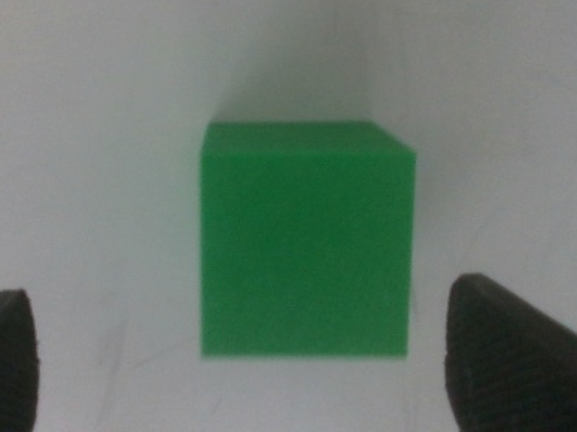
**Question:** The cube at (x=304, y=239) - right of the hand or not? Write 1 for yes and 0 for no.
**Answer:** 1

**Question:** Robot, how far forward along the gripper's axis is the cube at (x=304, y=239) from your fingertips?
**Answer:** Around 0.037 metres forward.

